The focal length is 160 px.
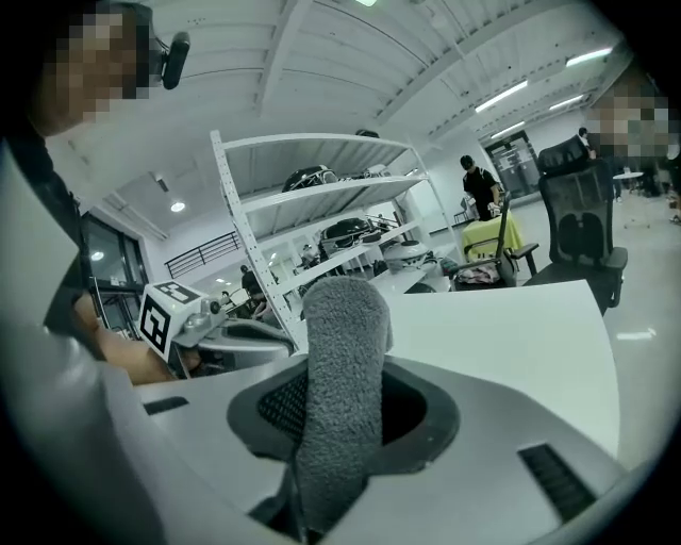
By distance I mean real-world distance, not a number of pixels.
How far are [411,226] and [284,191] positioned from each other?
100.0cm

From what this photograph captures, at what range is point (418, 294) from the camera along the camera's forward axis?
61.8 centimetres

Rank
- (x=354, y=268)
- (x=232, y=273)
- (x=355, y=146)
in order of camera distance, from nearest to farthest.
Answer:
1. (x=355, y=146)
2. (x=354, y=268)
3. (x=232, y=273)

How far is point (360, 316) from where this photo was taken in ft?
0.253

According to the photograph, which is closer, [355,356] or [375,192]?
[355,356]

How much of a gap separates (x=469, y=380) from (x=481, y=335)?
33.0 centimetres

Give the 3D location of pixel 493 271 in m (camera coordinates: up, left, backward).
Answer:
(0.008, -0.979, -0.824)

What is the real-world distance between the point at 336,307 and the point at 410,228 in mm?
1332

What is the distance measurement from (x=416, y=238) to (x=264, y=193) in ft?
6.426

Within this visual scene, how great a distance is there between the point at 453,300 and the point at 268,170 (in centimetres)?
142.4

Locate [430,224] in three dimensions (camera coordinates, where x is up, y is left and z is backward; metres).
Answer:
(1.776, -3.160, -5.265)

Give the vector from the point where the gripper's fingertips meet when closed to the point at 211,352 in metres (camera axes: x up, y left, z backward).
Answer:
(-0.033, 0.135, -0.029)

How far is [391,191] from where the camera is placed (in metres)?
1.575

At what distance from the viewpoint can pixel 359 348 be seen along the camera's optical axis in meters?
0.071

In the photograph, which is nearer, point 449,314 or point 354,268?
point 449,314

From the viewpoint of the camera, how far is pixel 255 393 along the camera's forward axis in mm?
54

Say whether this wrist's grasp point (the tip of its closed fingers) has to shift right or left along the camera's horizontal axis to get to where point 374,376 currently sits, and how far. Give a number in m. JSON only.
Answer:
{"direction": "right", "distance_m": 0.022}

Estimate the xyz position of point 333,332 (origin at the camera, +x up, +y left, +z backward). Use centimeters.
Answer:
(-2.8, 0.4, -7.3)

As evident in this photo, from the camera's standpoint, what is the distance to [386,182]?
1168mm

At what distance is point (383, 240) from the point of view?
103.4 centimetres

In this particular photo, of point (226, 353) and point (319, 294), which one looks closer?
point (319, 294)

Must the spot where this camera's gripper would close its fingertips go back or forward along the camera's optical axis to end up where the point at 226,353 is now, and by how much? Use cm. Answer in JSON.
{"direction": "forward", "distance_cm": 3.1}

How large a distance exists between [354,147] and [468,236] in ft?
5.646

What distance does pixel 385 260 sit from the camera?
1.530 metres

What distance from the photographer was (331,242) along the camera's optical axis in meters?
1.207

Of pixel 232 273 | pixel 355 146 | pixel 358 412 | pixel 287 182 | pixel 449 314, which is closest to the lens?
pixel 358 412

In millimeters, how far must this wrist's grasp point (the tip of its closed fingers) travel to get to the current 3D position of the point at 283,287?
664
